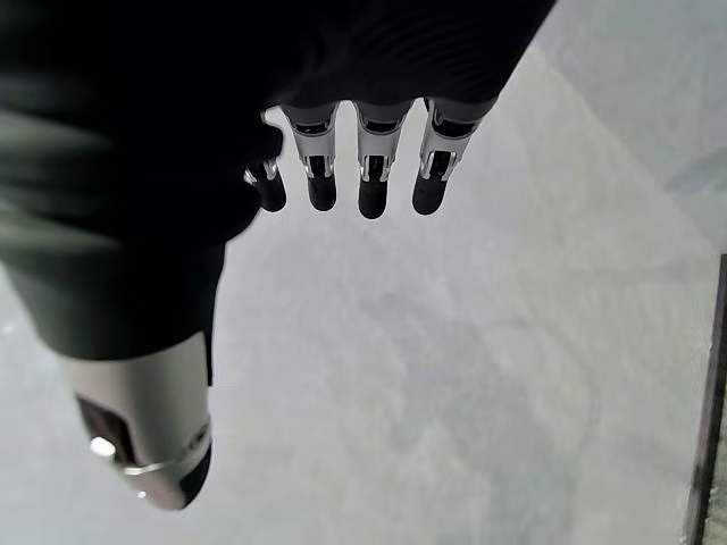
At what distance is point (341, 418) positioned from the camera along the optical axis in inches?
11.70

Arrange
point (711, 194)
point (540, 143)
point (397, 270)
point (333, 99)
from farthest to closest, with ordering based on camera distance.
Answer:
1. point (711, 194)
2. point (540, 143)
3. point (397, 270)
4. point (333, 99)

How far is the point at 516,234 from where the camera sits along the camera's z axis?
1.240 ft

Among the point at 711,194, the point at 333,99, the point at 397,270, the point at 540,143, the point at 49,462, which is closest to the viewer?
the point at 333,99

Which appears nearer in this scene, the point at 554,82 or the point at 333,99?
the point at 333,99

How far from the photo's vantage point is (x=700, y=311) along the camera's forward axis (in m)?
0.50

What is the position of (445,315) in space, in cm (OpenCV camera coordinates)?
(9.6, 2.3, 34.1)

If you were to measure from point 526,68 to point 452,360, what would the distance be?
12.77 inches

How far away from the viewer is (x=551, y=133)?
40.2cm

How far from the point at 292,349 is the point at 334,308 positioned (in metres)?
0.05

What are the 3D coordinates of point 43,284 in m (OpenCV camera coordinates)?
(-0.049, -0.001, 0.059)

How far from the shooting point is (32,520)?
217mm

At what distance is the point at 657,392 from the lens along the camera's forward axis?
45.4 cm

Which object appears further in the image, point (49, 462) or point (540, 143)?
point (540, 143)

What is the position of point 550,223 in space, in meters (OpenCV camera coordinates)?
(0.227, -0.075, 0.397)

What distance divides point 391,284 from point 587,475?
12.76 inches

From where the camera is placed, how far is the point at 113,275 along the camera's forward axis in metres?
0.06

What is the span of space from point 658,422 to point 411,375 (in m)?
0.37

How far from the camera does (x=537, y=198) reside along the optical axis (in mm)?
391

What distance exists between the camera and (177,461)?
0.269 ft

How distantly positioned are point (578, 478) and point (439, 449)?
0.627 ft

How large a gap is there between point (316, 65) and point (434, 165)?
0.272 feet
